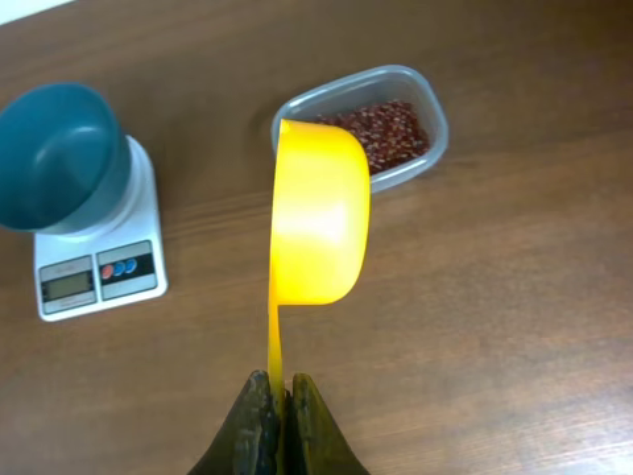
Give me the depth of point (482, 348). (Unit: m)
0.415
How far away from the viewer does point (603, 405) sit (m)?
0.390
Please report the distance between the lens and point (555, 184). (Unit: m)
0.452
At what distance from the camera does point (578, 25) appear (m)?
0.503
